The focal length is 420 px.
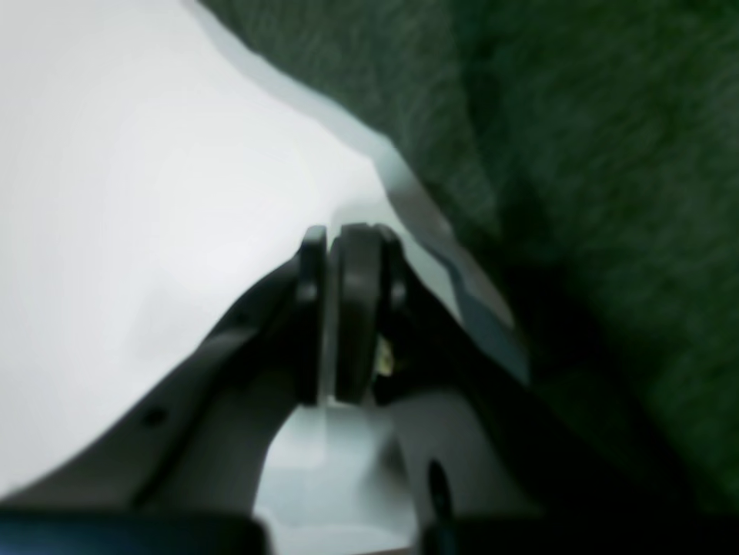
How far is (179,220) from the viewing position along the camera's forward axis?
0.119 meters

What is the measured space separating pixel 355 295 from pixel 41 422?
118 millimetres

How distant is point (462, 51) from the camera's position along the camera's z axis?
104mm

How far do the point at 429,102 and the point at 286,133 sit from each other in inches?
1.54

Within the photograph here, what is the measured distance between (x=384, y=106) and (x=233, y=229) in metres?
0.054

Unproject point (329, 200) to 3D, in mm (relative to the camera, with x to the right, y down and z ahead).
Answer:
(-11, -21, 117)

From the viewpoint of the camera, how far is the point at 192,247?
4.74 inches

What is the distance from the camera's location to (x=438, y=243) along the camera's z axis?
0.383 feet

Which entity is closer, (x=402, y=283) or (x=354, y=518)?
(x=402, y=283)

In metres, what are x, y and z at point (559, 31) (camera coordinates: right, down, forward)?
(0.044, -0.057, 0.100)

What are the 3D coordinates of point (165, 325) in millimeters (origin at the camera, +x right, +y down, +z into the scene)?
(-62, 15, 124)

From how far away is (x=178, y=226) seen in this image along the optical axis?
0.392 ft

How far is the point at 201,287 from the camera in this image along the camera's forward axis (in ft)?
0.401

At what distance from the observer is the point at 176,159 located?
117mm

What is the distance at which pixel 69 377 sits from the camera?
12.6 cm

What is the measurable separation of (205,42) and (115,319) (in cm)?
8.4

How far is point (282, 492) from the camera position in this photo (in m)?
0.134

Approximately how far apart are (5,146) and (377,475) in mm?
149

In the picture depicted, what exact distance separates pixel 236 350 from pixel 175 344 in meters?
0.064
